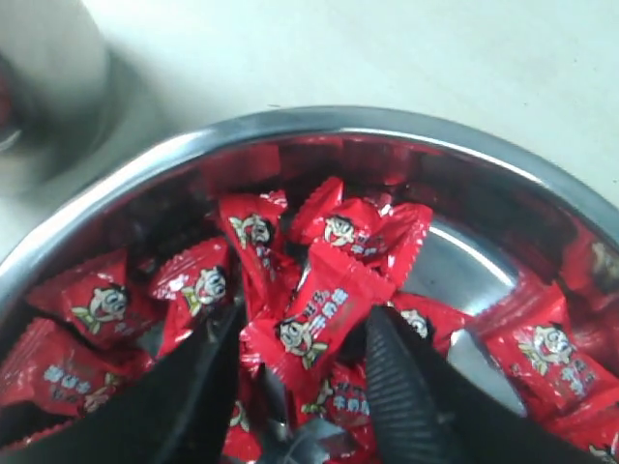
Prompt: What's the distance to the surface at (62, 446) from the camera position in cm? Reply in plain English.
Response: Close to 6.0cm.

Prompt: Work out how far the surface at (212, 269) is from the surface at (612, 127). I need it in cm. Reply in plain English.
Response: Roughly 14.6cm in a straight line.

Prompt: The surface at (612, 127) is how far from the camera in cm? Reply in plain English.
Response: 16.8cm.

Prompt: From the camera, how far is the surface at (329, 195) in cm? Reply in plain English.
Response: Maybe 15.3cm.

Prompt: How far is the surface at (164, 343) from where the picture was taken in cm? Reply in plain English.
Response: Somewhere near 15.7cm.

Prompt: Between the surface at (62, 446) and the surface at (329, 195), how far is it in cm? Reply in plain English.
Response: Roughly 10.6cm in a straight line.

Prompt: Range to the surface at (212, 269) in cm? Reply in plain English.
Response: Close to 15.1cm.

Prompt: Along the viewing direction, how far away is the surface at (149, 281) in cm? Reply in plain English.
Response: Roughly 15.5cm.

